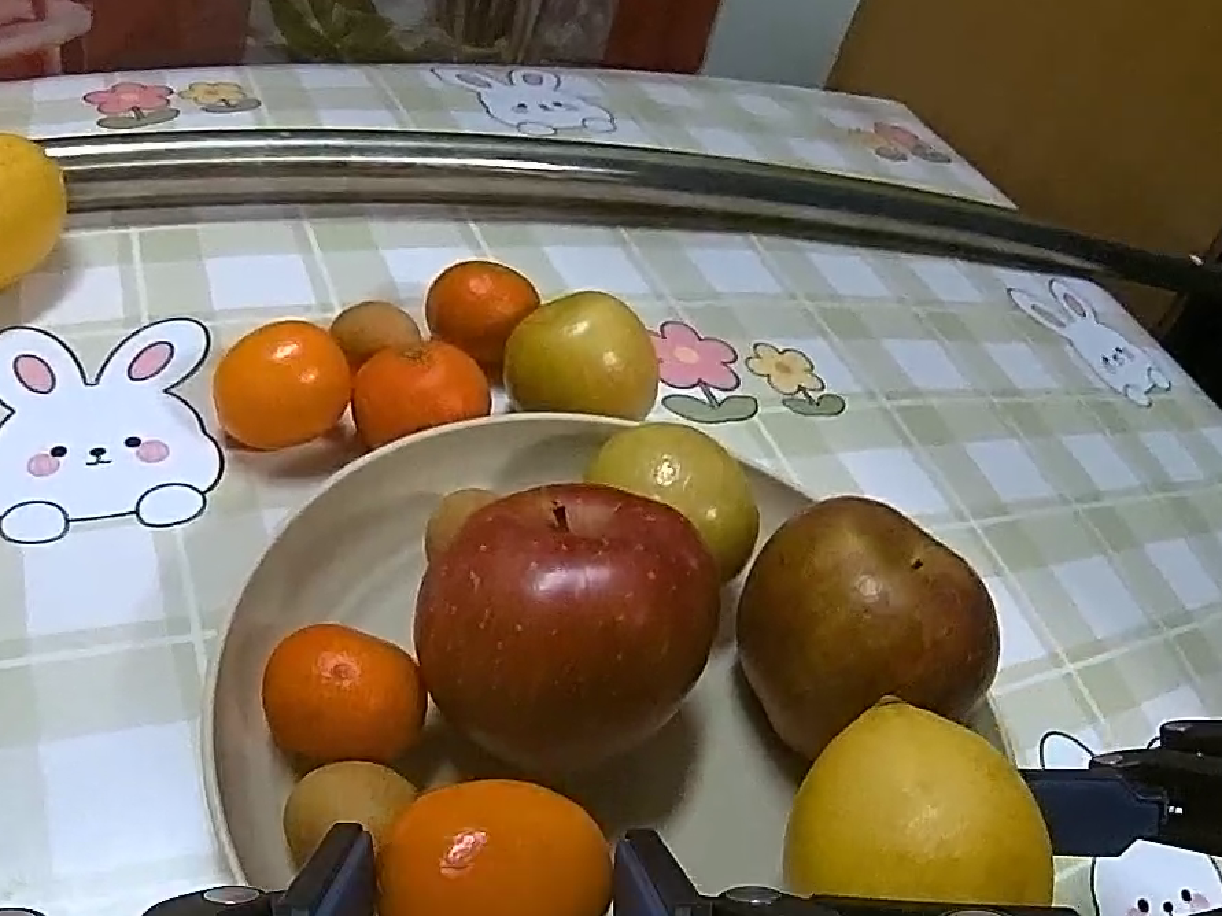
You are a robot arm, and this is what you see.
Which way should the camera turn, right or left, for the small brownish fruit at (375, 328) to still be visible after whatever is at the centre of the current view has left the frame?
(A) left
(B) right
A
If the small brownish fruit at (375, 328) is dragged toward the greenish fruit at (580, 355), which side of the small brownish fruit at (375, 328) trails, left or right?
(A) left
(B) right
A
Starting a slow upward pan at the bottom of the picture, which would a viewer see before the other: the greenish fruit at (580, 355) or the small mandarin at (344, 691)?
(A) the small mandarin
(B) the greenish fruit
A
